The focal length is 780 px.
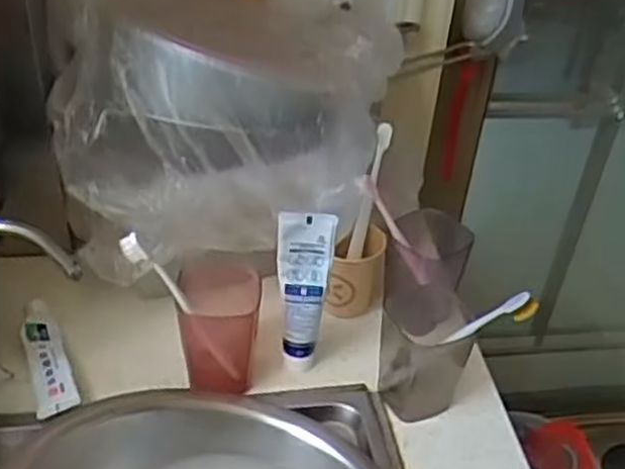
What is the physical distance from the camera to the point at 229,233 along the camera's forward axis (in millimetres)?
755

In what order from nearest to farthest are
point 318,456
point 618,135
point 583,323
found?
1. point 318,456
2. point 618,135
3. point 583,323

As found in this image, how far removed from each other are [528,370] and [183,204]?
114.5cm

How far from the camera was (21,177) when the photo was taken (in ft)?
2.971

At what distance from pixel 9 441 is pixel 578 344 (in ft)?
4.138

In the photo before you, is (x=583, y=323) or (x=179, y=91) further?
(x=583, y=323)

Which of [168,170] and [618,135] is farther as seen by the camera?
[618,135]

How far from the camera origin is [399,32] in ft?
3.058

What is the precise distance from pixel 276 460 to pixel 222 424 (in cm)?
5.7

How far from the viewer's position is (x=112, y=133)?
2.241 ft

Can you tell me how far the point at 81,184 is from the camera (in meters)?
0.696

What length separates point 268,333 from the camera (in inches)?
30.71

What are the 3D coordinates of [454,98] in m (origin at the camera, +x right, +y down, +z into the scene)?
(0.211, -0.199, 1.180)

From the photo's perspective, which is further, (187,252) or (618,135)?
(618,135)

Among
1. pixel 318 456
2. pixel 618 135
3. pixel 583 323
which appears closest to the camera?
pixel 318 456

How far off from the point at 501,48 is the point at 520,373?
0.804 meters

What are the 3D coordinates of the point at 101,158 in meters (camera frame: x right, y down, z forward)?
(-0.181, -0.064, 0.687)

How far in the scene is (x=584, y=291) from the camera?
1.553 m

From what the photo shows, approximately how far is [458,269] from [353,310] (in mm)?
123

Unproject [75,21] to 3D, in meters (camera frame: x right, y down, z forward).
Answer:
(-0.226, -0.201, 0.780)

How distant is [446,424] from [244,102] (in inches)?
13.31

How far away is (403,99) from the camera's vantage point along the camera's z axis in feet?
3.156

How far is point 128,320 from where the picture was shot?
0.798 m
